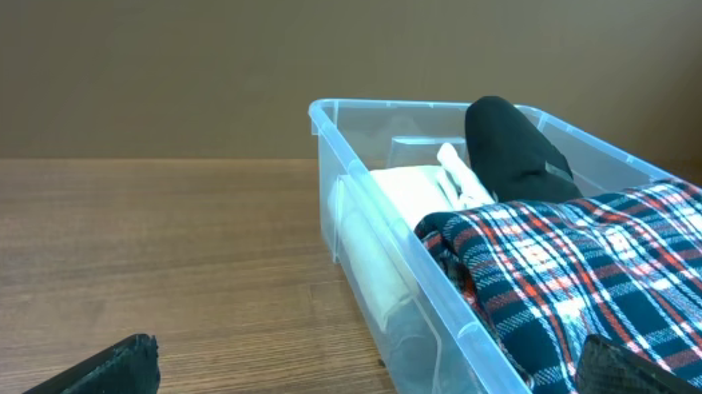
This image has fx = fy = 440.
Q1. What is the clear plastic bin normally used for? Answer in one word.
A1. Storage

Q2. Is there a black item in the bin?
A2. Yes, a rolled-up black one.

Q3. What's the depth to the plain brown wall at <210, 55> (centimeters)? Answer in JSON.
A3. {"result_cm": 53.9}

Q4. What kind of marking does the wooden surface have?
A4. Wood grain lines

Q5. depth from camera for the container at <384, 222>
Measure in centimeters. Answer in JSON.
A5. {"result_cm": 25.2}

